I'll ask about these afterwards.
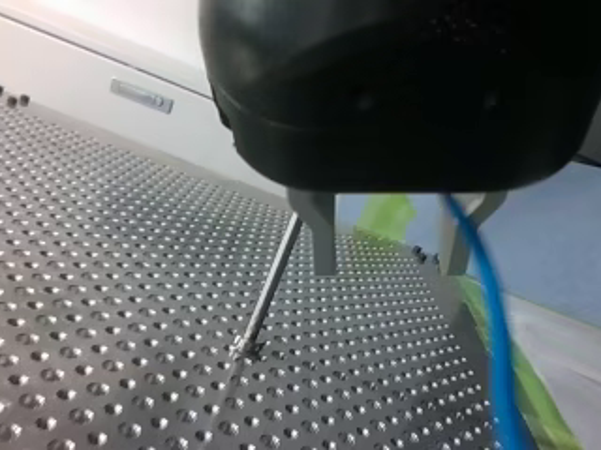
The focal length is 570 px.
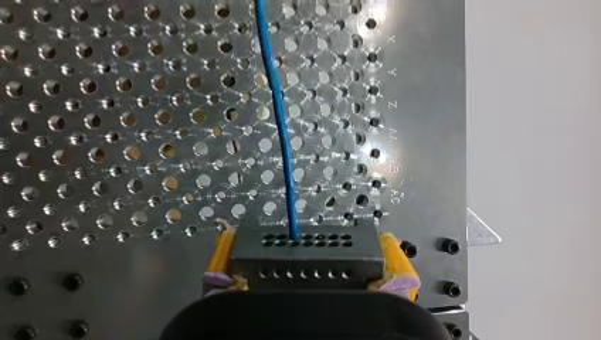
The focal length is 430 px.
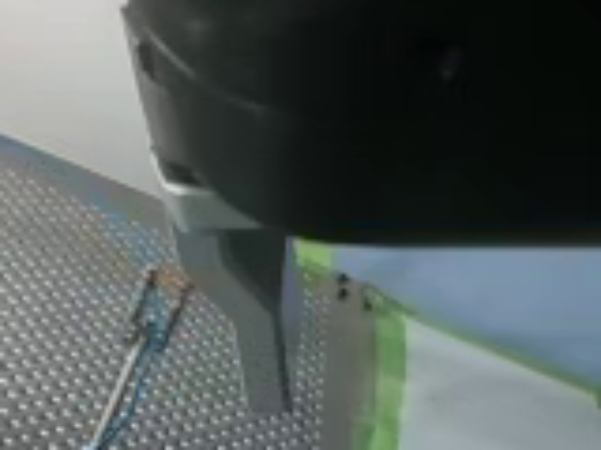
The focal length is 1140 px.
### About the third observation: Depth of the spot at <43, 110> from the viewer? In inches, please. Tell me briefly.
I'd estimate 63.8 inches.

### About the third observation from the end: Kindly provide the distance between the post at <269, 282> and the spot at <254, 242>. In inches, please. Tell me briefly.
Looks like 7.7 inches.

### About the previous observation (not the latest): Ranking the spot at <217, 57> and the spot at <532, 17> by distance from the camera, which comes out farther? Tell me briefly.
the spot at <532, 17>

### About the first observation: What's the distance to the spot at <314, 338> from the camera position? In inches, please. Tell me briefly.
15.0 inches or so.

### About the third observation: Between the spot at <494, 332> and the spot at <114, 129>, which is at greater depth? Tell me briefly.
The more distant is the spot at <114, 129>.

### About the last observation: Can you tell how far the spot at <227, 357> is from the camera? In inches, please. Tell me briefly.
About 39.3 inches from the camera.

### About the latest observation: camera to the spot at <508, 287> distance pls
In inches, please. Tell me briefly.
Estimated at 54.0 inches.

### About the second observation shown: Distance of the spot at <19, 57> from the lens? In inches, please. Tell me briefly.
About 9.6 inches from the camera.

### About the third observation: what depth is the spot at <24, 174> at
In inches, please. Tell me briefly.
Somewhere near 43.7 inches.

